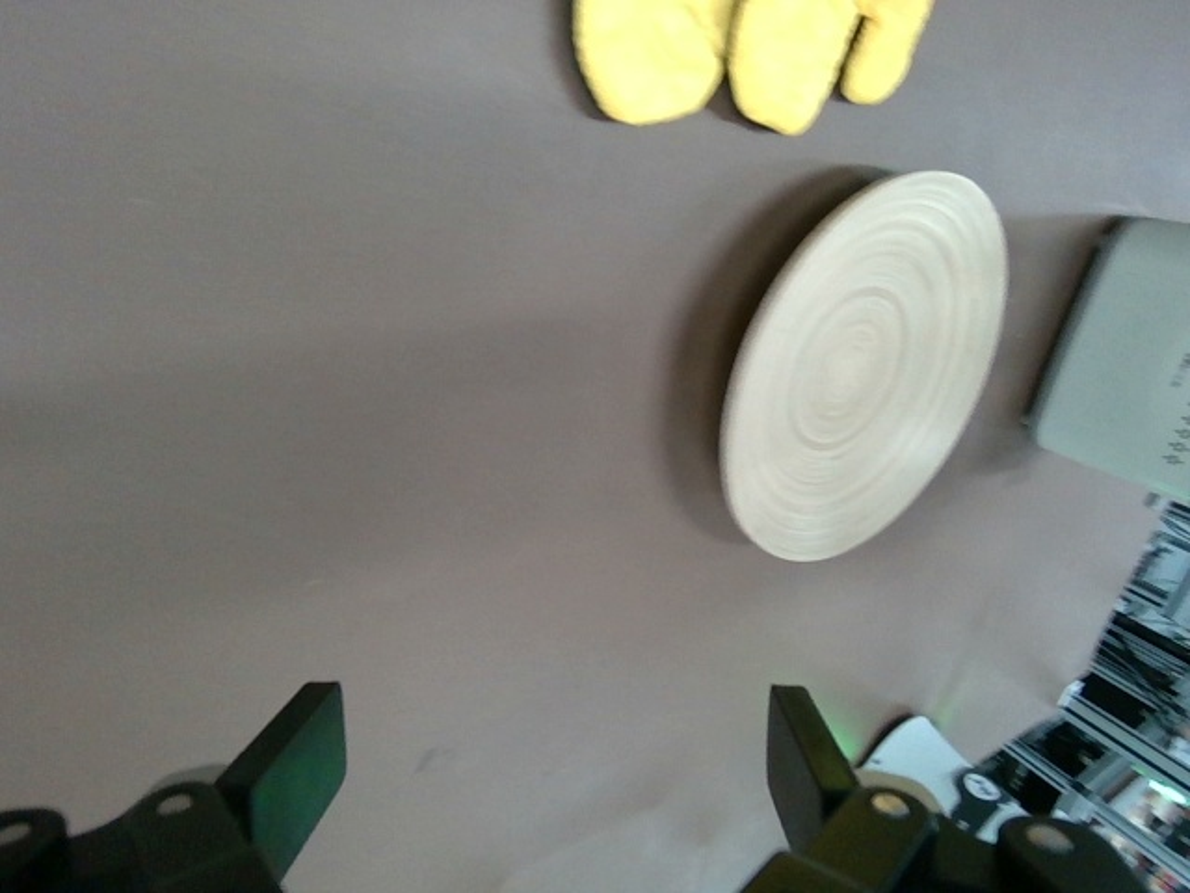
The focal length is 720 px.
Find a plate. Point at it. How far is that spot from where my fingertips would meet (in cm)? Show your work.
Where the fingertips would meet: pixel (555, 727), depth ~ 16.4 cm
Plate: pixel (874, 333), depth ~ 55.0 cm
Forward = object depth - fingertip depth = 55.0 - 16.4 = 38.6 cm
Right of the fingertips ~ 22.0 cm
Down from the fingertips ~ -15.4 cm
Distance = sqrt(forward**2 + right**2 + down**2) = sqrt(38.6**2 + 22.0**2 + (-15.4)**2) = 47.0 cm
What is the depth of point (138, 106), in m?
0.27
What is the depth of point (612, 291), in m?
0.42
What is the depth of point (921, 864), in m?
0.10
